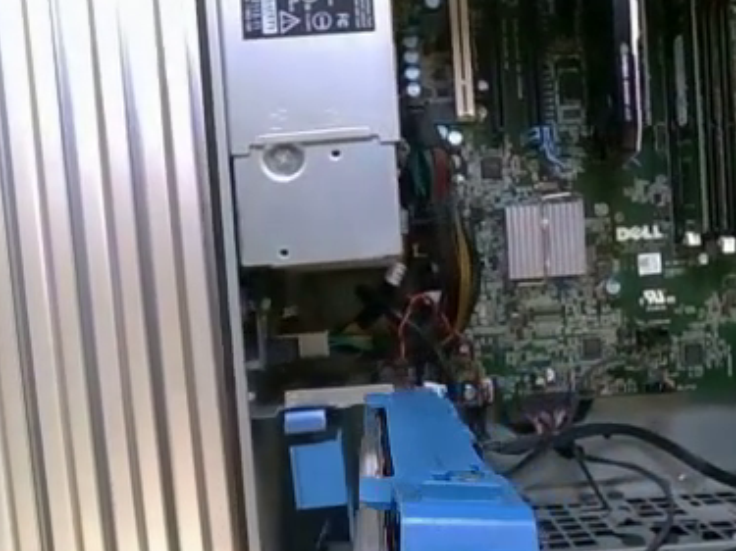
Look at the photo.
**Question:** Estimate depth: pixel (x=444, y=167). Use metres. Just the number.
**Answer:** 0.383

**Question:** Depth reading at pixel (x=713, y=422)? Use metres. Just the number.
**Answer:** 0.457

**Question:** Looking at this photo, is pixel (x=619, y=379) farther from the camera than pixel (x=265, y=283)?
**Answer:** yes

**Question:** Say the depth of pixel (x=660, y=69). Use metres. Just the number.
**Answer:** 0.452

**Question:** What's the as-the-crow-flies distance from pixel (x=619, y=379) to pixel (x=660, y=69)? Use metres. Just the number.
**Answer:** 0.178

